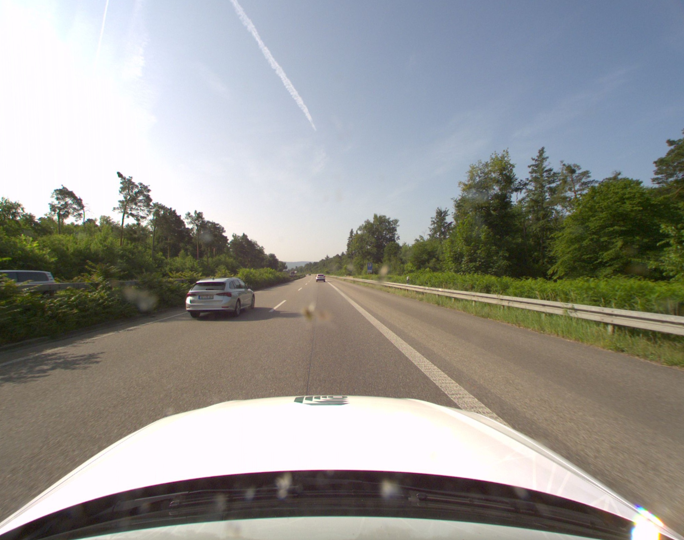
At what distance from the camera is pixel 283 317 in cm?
1139

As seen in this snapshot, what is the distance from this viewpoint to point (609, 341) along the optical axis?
22.5 feet

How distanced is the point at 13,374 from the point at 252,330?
4809 mm

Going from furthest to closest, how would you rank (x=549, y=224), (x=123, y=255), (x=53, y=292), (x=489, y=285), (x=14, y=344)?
1. (x=549, y=224)
2. (x=123, y=255)
3. (x=489, y=285)
4. (x=53, y=292)
5. (x=14, y=344)

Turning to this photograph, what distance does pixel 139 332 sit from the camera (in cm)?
858

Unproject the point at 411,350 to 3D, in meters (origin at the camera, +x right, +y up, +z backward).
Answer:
(1.32, -1.56, -6.52)

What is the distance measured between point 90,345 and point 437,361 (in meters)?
7.47

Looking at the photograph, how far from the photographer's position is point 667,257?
983 cm

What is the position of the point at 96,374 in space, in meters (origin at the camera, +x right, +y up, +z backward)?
(-3.92, -1.64, -4.86)

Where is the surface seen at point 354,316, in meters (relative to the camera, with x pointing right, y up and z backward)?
(0.37, -1.63, -11.47)

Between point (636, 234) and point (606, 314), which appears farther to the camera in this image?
point (636, 234)

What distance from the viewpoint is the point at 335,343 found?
7.01 metres

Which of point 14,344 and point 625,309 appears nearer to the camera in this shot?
point 14,344

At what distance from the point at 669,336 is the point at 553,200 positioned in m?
69.4

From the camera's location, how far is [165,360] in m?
5.68

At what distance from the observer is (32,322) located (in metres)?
7.40

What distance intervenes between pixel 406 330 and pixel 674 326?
190 inches

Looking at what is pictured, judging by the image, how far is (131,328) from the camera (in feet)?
30.3

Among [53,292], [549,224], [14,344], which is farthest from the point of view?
[549,224]

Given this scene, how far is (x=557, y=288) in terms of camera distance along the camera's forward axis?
10026 mm

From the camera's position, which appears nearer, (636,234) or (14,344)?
(14,344)

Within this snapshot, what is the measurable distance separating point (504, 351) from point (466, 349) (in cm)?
65

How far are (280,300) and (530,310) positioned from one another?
1257cm
